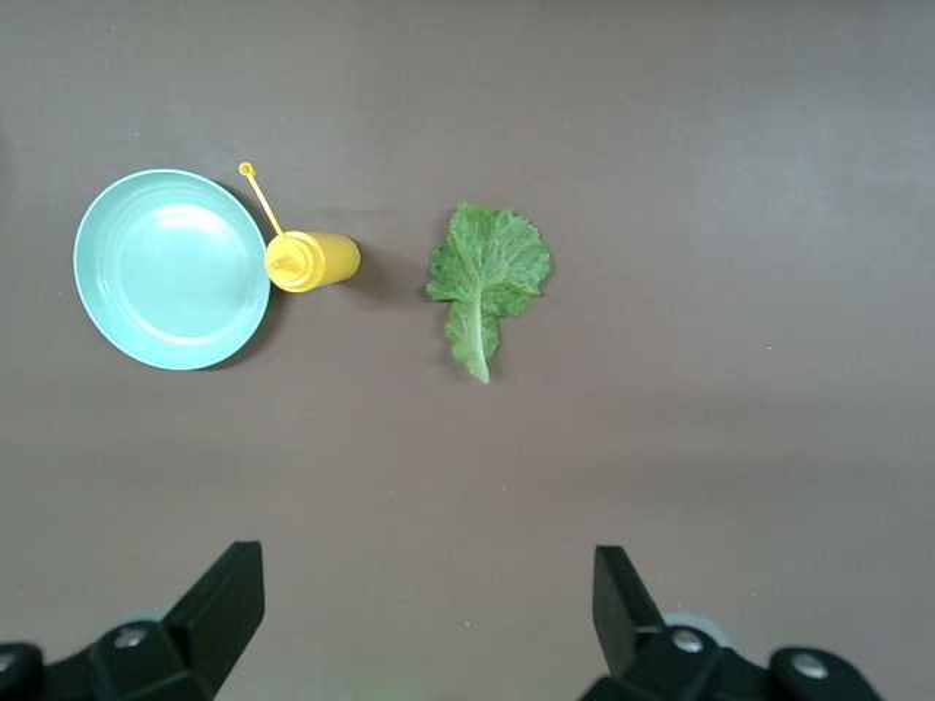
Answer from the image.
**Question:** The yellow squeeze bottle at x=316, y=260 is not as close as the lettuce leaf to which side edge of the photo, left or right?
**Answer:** Right.

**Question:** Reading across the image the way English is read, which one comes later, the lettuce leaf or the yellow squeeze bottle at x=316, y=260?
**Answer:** The lettuce leaf.

